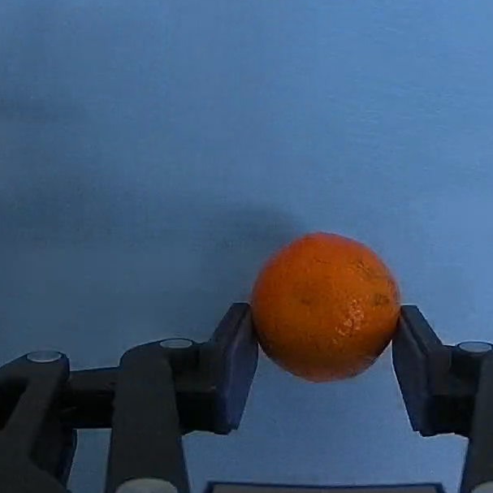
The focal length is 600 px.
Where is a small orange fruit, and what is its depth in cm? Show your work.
Pixel: (324, 303)
Opposite edges: (272, 359), (376, 255)
Size in the image = √((376 − 272)² + (359 − 255)²) = 147 px
Real size ≈ 3.5 cm
Depth = focal length × real size / size in the image = 600 × 3.5 / 147 = 14.3 cm
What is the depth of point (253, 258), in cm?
19.3
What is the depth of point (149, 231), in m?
0.190
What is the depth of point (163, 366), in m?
0.091
